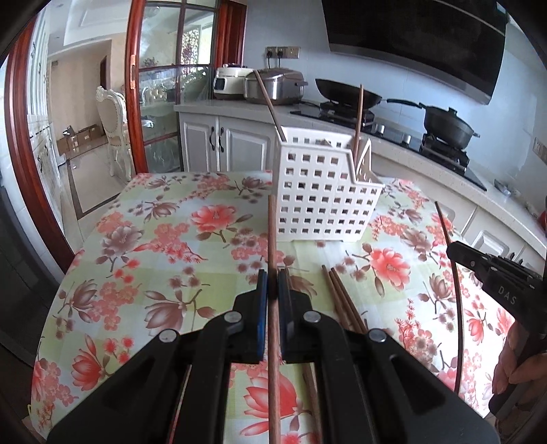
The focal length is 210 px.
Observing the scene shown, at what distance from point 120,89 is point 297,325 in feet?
17.497

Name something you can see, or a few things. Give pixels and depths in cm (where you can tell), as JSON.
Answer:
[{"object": "wok", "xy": [347, 94], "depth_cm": 68.4}, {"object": "white perforated utensil caddy", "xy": [325, 195], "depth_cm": 26.0}, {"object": "red-framed glass door", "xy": [161, 85]}, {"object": "brown wooden chopstick", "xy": [272, 232], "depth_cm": 15.7}]

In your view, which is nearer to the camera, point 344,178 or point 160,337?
point 160,337

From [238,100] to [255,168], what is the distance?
1.790 feet

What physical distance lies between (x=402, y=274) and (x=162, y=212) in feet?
1.361

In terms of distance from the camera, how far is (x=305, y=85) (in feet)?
3.628

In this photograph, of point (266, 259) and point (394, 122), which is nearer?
point (266, 259)

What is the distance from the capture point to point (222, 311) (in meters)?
0.215

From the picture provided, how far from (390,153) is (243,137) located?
622mm

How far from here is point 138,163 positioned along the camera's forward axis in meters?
1.114

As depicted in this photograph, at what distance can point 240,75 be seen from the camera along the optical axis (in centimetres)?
103.0

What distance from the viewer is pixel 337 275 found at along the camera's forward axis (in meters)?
0.262

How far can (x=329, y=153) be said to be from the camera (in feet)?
0.734

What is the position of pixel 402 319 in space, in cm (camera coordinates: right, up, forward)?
(16.6, -12.1, 21.3)

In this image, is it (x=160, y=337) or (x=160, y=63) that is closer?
(x=160, y=337)

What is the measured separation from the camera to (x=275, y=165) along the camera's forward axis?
0.892 ft

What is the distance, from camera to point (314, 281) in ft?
0.845

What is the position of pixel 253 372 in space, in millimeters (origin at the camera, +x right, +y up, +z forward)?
(-18, -141, 164)
